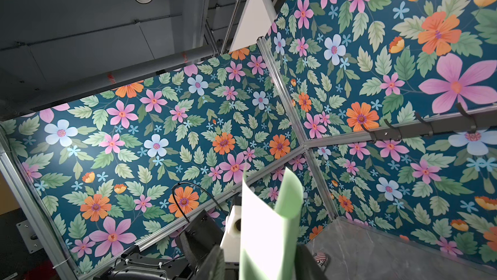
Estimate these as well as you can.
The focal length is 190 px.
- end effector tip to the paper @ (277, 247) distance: 25 millimetres
